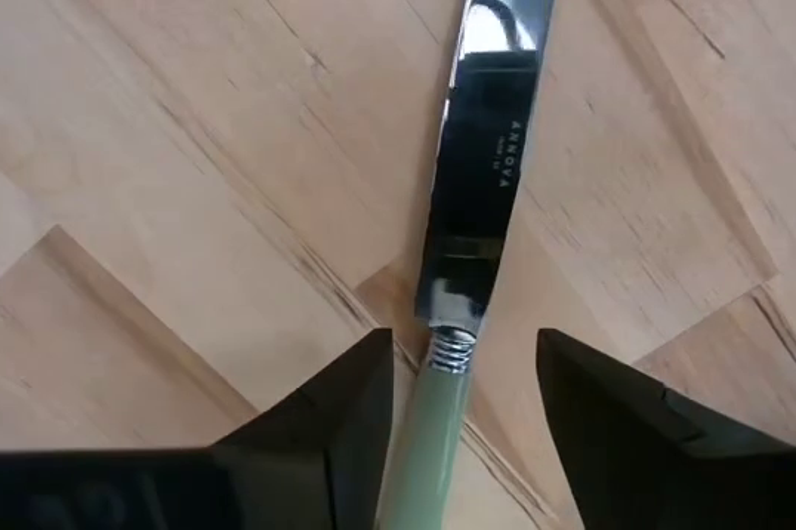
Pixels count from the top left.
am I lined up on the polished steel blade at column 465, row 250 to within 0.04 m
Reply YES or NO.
YES.
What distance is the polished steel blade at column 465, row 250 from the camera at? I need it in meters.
0.11 m.
